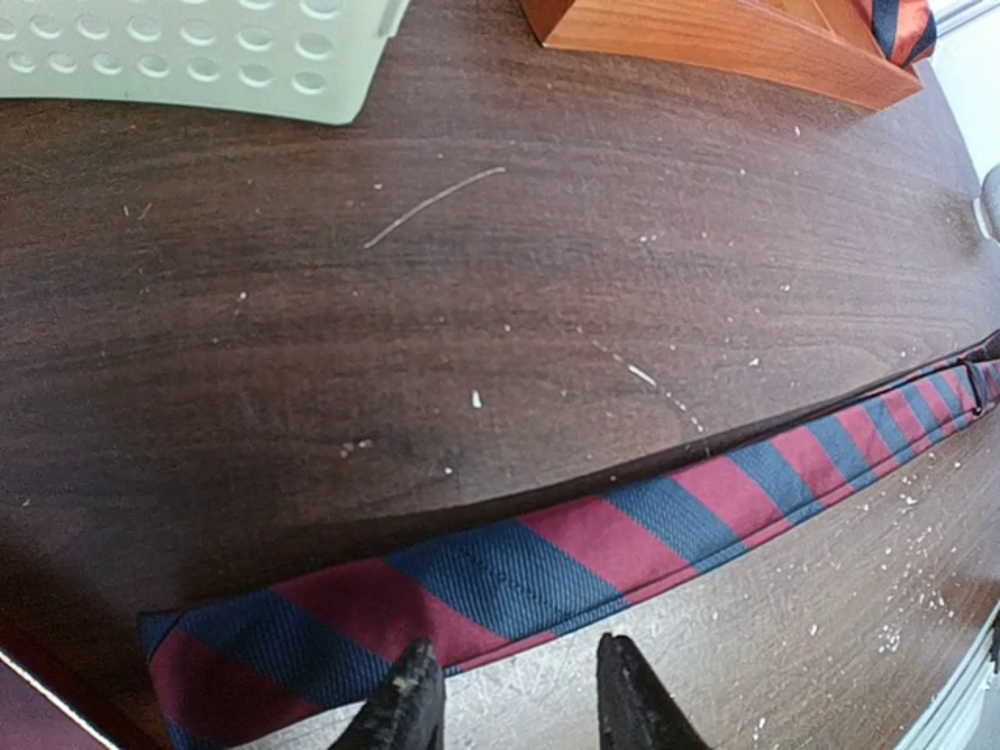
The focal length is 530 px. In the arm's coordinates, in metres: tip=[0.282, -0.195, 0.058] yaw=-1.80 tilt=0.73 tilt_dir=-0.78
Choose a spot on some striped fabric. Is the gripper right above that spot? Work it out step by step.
Striped fabric: pixel (247, 664)
Where the gripper would land: (453, 611)
Offset right in the picture: about -0.055 m
Offset up in the picture: about -0.013 m
Picture right, in the arm's axes = (cos(yaw), sin(yaw)) = (cos(-1.80), sin(-1.80)) = (-0.227, -0.974)
Picture up, in the arm's axes = (-sin(yaw), cos(yaw)) = (0.974, -0.227)
Move = offset right * picture right + offset up * picture up = -0.055 * (-0.227, -0.974) + (-0.013) * (0.974, -0.227) = (0.000, 0.057) m
New position = tip + move = (0.282, -0.195) + (0.000, 0.057) = (0.282, -0.138) m
Length of the move = sqrt(0.000^2 + 0.057^2) = 0.057 m
Lined up (within 0.02 m)? 0.057 >= 0.02, so no
